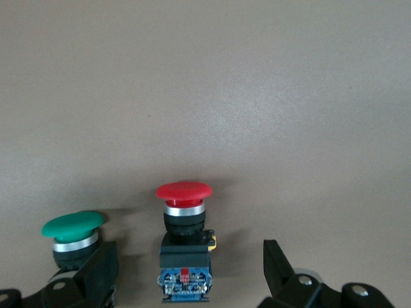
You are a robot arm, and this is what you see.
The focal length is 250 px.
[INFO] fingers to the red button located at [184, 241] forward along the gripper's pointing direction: 0.4 in
